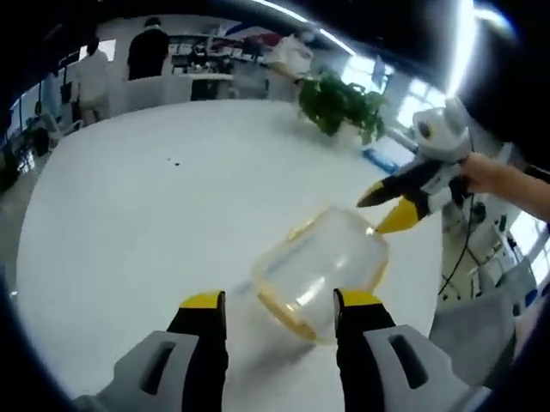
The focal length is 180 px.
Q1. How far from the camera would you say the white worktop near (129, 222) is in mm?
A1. About 211 mm

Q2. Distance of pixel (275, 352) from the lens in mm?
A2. About 152 mm

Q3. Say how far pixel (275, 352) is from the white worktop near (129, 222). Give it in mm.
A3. About 272 mm

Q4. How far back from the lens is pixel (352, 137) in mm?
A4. About 599 mm

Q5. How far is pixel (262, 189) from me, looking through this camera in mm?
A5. About 352 mm

